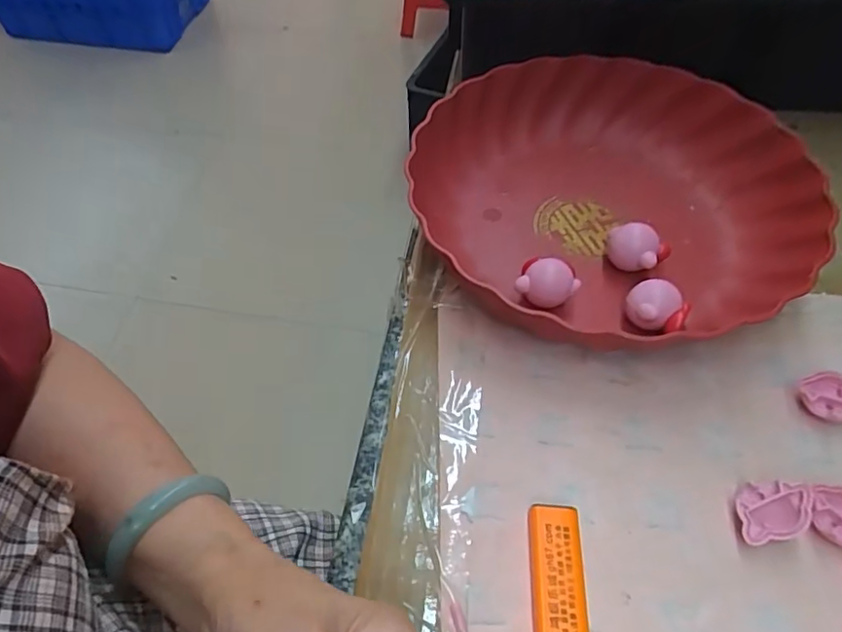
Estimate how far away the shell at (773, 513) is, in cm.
26.8
